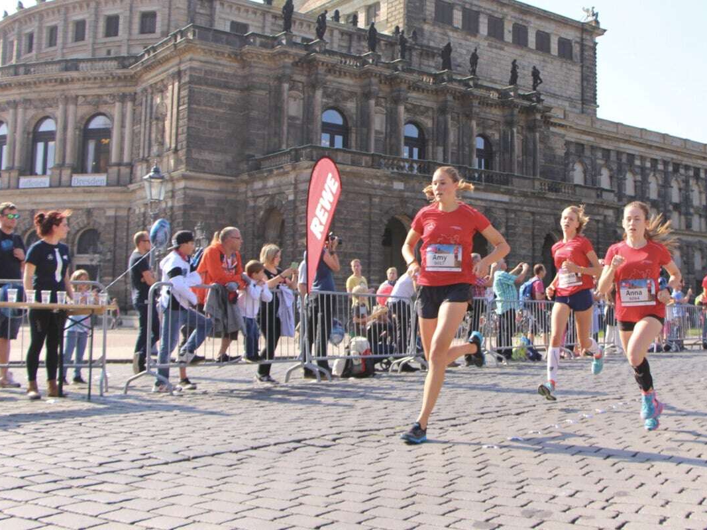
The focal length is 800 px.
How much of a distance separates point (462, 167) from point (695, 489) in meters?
33.5

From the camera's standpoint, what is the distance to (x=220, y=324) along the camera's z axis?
984 centimetres

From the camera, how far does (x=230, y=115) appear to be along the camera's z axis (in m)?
36.6

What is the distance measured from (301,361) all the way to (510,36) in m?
47.1

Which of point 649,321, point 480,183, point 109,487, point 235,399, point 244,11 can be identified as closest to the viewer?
point 109,487

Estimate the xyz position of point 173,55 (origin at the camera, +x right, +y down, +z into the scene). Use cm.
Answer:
(-819, -954, 3622)

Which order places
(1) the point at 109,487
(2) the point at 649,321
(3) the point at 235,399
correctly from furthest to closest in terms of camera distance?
(3) the point at 235,399 → (2) the point at 649,321 → (1) the point at 109,487

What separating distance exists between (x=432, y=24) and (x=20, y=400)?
146 ft

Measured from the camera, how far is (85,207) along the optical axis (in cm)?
4070

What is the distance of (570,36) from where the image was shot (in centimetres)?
5700

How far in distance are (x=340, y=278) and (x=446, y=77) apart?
46.4ft

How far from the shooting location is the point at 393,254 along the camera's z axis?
41.2m

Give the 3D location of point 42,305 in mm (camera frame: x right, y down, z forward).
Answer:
(-3234, 424, 8248)

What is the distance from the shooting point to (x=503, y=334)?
49.7 feet

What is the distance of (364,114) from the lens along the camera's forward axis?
38974 mm

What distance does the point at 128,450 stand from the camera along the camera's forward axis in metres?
5.60

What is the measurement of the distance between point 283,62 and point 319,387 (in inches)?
1132

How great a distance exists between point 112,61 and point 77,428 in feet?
123

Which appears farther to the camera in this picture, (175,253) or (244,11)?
(244,11)

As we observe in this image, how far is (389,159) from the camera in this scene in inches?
1382

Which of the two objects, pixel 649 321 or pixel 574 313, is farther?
pixel 574 313

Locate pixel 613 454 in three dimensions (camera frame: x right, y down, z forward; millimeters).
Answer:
(1855, 1356, 5695)

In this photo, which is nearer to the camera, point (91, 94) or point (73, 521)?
point (73, 521)
